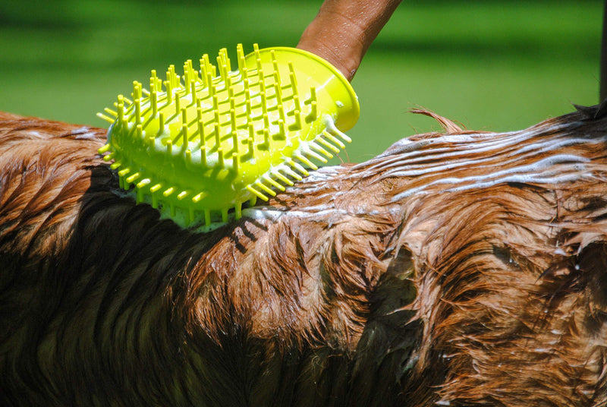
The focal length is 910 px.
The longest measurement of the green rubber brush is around 15.5 centimetres.
